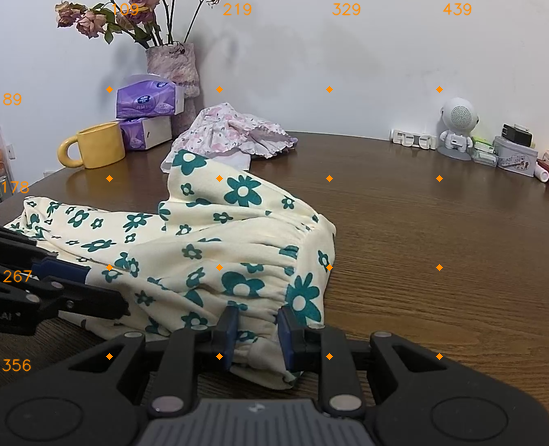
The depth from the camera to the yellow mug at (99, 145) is 51.6 cm.
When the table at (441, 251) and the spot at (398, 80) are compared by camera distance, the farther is the spot at (398, 80).
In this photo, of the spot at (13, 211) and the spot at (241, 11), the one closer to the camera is the spot at (13, 211).
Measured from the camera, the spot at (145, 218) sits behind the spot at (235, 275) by 11.5 cm.
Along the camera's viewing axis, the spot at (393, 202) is 35.3 cm out.
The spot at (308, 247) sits 19.6 cm from the camera.
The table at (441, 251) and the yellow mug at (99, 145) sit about 59.3 cm from each other.
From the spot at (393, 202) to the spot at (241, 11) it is 62.0 cm.
